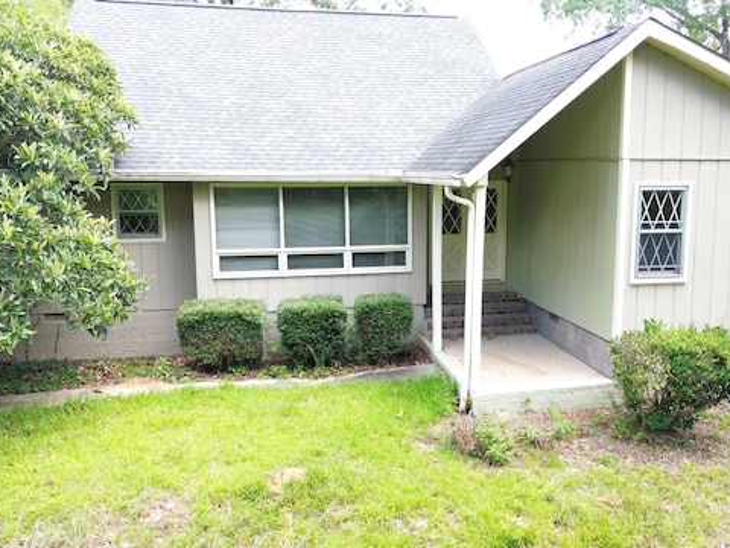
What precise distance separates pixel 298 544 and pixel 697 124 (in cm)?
639

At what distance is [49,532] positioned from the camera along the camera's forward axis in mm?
5213

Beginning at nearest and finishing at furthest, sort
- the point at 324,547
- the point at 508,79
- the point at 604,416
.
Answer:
the point at 324,547 < the point at 604,416 < the point at 508,79

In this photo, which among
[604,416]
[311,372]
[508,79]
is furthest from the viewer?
[508,79]

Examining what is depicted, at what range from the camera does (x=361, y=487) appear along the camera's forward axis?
5.70 m

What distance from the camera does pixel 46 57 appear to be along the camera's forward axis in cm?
782

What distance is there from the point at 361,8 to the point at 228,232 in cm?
1812

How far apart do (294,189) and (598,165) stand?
429 centimetres

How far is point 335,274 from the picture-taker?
982 centimetres

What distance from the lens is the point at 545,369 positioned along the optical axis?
324 inches

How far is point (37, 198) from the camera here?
7306 mm

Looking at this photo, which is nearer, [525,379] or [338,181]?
[525,379]

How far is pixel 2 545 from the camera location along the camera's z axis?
504 centimetres

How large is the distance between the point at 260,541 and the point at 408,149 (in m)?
6.65

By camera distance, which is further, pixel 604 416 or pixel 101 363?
pixel 101 363

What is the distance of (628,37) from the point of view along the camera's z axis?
6928 mm

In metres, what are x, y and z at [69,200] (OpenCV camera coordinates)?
(-3.32, -0.83, 7.51)

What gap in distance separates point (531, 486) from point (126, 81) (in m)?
8.92

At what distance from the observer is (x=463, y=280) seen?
431 inches

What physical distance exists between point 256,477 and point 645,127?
571cm

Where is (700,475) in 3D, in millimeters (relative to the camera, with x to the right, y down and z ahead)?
(3189, 1917, 5998)

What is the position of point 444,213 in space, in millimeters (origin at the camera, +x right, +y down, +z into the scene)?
(1341, -1005, 10807)

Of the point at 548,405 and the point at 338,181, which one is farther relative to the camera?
the point at 338,181
